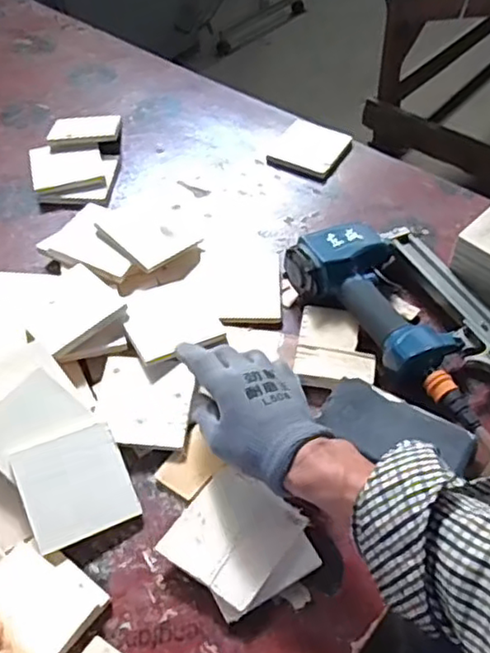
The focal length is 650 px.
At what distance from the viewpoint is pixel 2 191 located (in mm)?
861

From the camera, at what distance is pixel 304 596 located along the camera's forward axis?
0.531 m

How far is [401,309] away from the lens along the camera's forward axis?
0.703 metres

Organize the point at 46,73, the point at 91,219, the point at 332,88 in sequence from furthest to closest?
1. the point at 332,88
2. the point at 46,73
3. the point at 91,219

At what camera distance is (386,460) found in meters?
0.451

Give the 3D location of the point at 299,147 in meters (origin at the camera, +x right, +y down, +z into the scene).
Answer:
(0.074, -0.242, 0.884)

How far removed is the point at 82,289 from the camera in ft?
2.298

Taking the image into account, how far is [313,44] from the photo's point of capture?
199.0 cm

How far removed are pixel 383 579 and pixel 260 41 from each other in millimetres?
2089

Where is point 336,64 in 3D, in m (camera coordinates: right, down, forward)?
(0.242, -0.692, 1.728)

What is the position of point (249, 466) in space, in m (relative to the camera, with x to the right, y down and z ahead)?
(0.004, 0.109, 0.506)

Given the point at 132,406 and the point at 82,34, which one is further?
the point at 82,34

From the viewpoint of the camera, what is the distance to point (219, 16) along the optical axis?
203.7 centimetres

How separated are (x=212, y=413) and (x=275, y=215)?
13.40 inches

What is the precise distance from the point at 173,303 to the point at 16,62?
0.595 metres

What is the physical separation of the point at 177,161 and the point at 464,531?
63.1 centimetres

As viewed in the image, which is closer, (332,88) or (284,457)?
(284,457)

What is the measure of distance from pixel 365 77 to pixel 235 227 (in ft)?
3.600

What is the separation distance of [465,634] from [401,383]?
0.266 m

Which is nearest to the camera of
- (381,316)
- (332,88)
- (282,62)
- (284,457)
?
(284,457)

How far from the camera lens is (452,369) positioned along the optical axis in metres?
0.648

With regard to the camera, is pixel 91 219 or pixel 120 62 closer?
pixel 91 219

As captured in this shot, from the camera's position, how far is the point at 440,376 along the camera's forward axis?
1.981ft
